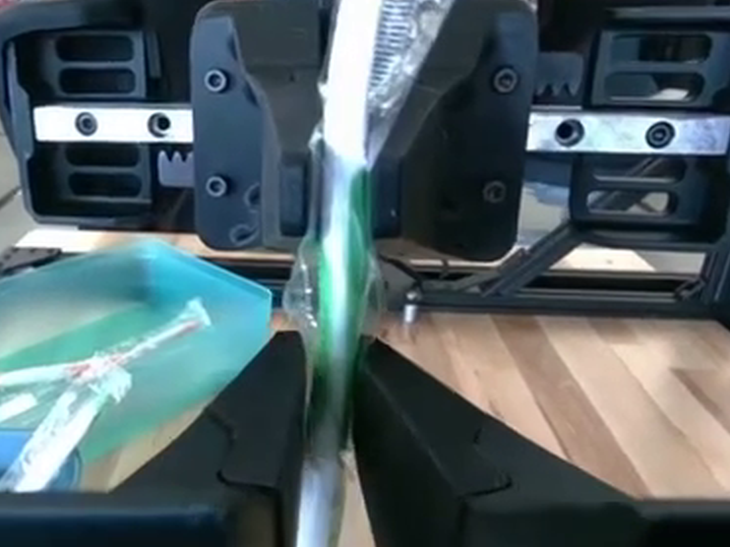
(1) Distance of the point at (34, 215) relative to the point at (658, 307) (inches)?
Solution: 25.4 in
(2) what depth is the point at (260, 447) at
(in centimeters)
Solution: 6.7 cm
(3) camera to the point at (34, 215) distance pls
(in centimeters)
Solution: 17.1 cm
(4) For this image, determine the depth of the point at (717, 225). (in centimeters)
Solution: 17.0 cm
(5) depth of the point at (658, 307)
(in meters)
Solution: 0.687 m
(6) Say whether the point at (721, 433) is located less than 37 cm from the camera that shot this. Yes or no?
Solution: no
